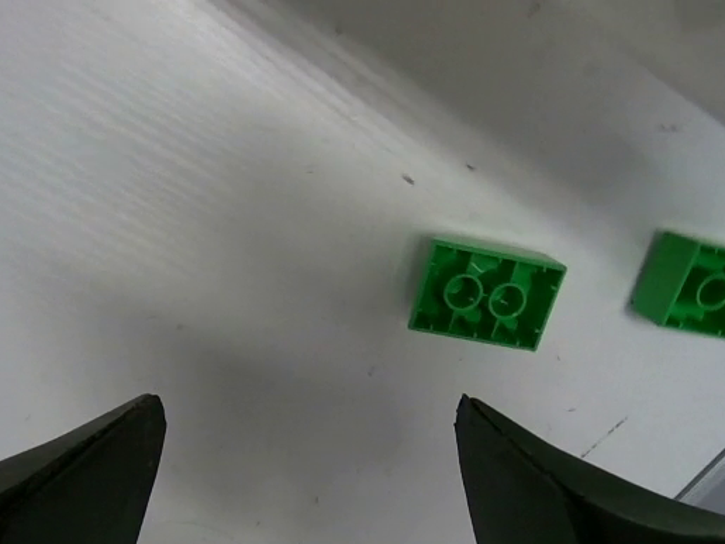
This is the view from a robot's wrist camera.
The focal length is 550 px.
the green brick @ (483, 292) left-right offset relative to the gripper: right 5.7 centimetres
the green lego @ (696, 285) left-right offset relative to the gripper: right 13.4 centimetres
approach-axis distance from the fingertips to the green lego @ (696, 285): 5.8 centimetres
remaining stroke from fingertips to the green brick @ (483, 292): 5.2 centimetres
